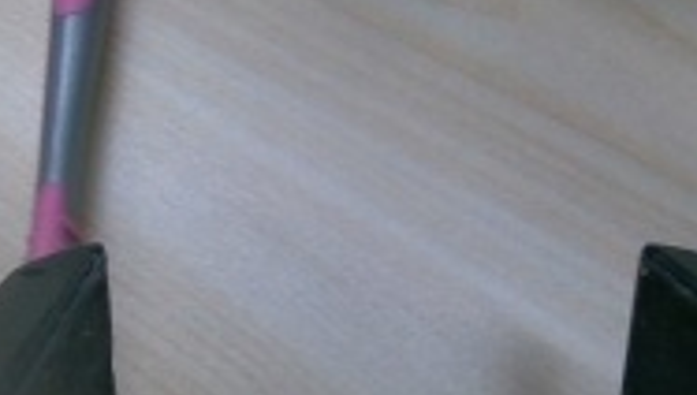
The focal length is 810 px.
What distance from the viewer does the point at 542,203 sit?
139 mm

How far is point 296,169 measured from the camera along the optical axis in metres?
0.140

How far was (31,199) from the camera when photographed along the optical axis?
137 mm

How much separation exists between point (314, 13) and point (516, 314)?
0.065 meters

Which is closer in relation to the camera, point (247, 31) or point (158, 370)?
point (158, 370)

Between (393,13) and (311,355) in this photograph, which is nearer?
(311,355)

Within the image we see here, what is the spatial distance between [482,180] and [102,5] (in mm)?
73

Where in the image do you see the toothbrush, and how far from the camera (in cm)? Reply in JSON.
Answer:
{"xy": [68, 83], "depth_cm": 13.6}

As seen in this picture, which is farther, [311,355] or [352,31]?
[352,31]

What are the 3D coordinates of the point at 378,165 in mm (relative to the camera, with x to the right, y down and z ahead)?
(5, -5, 141)

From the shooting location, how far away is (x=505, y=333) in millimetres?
132

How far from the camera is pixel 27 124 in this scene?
141mm

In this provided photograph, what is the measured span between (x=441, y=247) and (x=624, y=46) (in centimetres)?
5.1

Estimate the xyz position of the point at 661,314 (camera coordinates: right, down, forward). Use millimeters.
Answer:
(35, 13, 92)

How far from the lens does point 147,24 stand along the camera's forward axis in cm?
14.9

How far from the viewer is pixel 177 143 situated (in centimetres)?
14.1

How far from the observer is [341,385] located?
0.128 m

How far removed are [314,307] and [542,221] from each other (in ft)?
0.134
